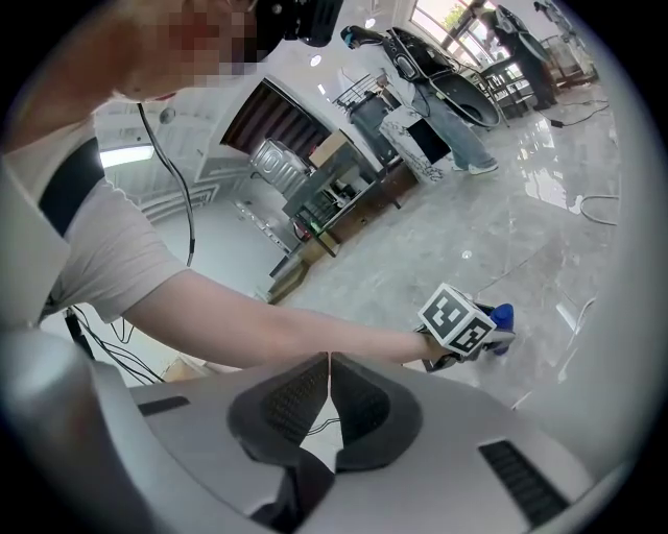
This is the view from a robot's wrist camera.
Determine the distance from the point at (320, 224) to the point at (354, 172). In feet, please. A rough figure will do. Answer in a sentence.
Going straight from the point at (320, 224) to the point at (354, 172) covers 3 feet.
Report the point-to-point distance between the point at (371, 318) and the point at (315, 202). In feet, please. A rough figure will do. Answer in a sentence.
Going straight from the point at (371, 318) to the point at (315, 202) covers 7 feet.
What's the distance to the point at (354, 172) from the camera position? In feet, please. A rough figure will do. Answer in a sentence.
From where the picture was taken, the point at (354, 172) is about 7 feet away.
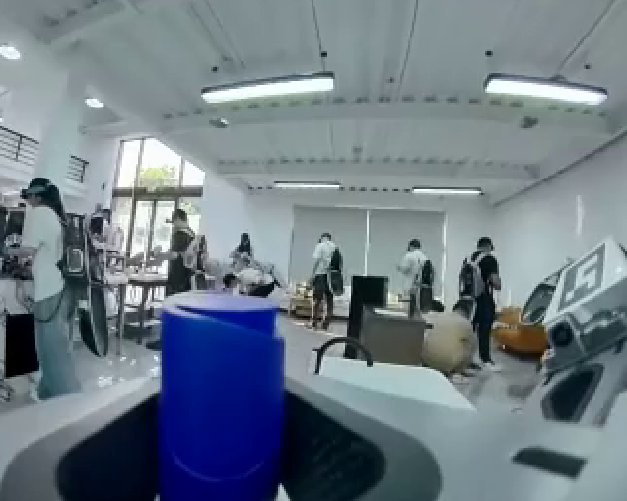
Determine the distance from the point at (271, 93) to the point at (73, 14). In feet, please. A rough figure will do. Answer in a sentence.
Going straight from the point at (271, 93) to the point at (73, 14) covers 6 feet.
Report the point-to-point distance between the point at (259, 174) and the point at (48, 131). In feet, please. A rough figure will do. Answer in a sentence.
Going straight from the point at (259, 174) to the point at (48, 131) covers 11 feet.
What's the distance to the point at (306, 168) from the camera position? In feet, please. A rough figure will do. Answer in a sentence.
From where the picture was taken, the point at (306, 168) is about 16 feet away.
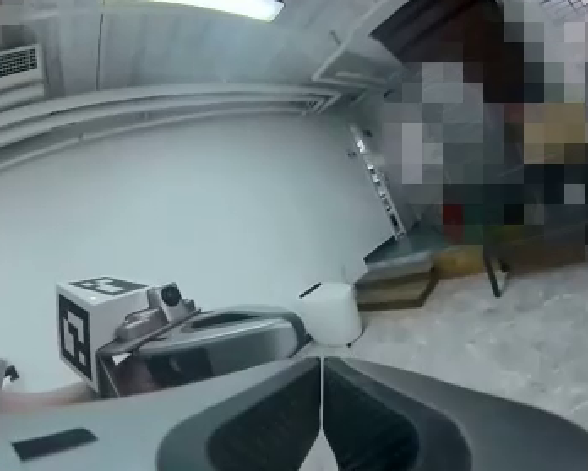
Determine the distance from the point at (470, 306) to the point at (534, 119). In feet, please. A rough figure will do. Answer in a sentence.
Going straight from the point at (470, 306) to the point at (534, 119) covers 5 feet.
Report the point-to-point distance between the point at (277, 255) and the point at (446, 272). In feet, please. A rough figure will do. Answer in a sentence.
Going straight from the point at (277, 255) to the point at (446, 272) covers 6 feet.
What's the distance to the point at (470, 306) from the camera position? In feet, please. A rough figure will do. Answer in a sentence.
From where the picture was taken, the point at (470, 306) is about 5 feet away.
